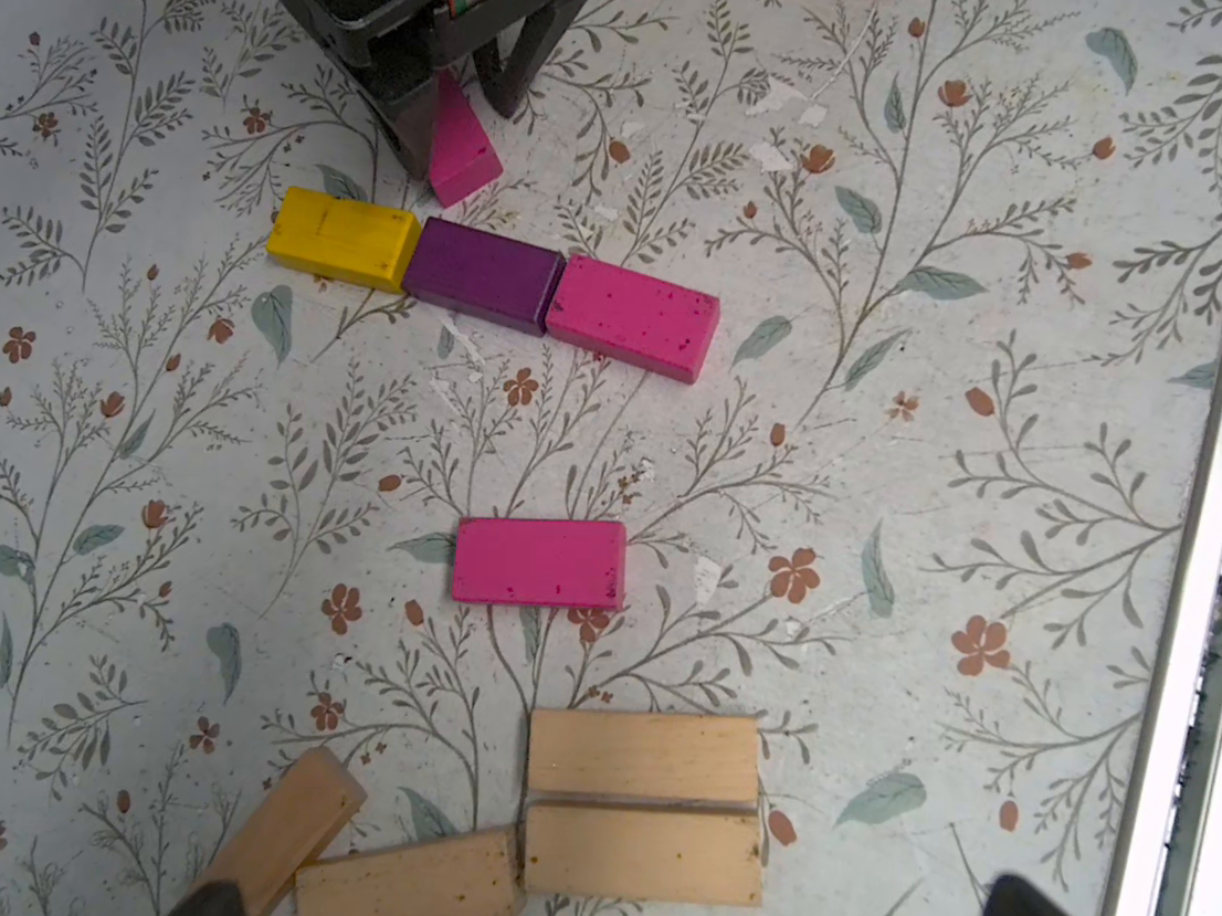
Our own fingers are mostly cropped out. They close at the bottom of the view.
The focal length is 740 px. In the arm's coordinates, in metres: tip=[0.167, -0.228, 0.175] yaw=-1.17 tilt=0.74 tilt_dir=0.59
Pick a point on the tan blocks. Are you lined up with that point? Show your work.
Tan blocks: at (643, 824)
Going straight down, the gripper lands at: (686, 787)
Gap right in the picture ≈ -0.013 m
Gap up in the picture ≈ -0.011 m
Picture right, in the arm's axes = (cos(yaw), sin(yaw)) = (cos(-1.17), sin(-1.17)) = (0.390, -0.921)
Picture up, in the arm's axes = (-sin(yaw), cos(yaw)) = (0.921, 0.390)
Move = gap right × picture right + gap up × picture up = -0.013 × (0.390, -0.921) + (-0.011) × (0.921, 0.390) = (-0.015, 0.008) m
Goal = tip + move = (0.167, -0.228) + (-0.015, 0.008) = (0.152, -0.220) m
Distance to move = √((-0.015)² + 0.008²) = 0.017 m
Lined up (within 0.02 m)? 0.017 < 0.02, so yes
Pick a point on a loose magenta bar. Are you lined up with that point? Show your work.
Loose magenta bar: at (538, 561)
Going straight down, the gripper lands at: (686, 787)
Gap right in the picture ≈ -0.049 m
Gap up in the picture ≈ 0.070 m
Picture right, in the arm's axes = (cos(yaw), sin(yaw)) = (cos(-1.17), sin(-1.17)) = (0.390, -0.921)
Picture up, in the arm's axes = (-sin(yaw), cos(yaw)) = (0.921, 0.390)
Move = gap right × picture right + gap up × picture up = -0.049 × (0.390, -0.921) + 0.070 × (0.921, 0.390) = (0.045, 0.072) m
Goal = tip + move = (0.167, -0.228) + (0.045, 0.072) = (0.212, -0.156) m
Distance to move = √(0.045² + 0.072²) = 0.085 m
Lined up (within 0.02 m)? 0.085 ≥ 0.02, so no
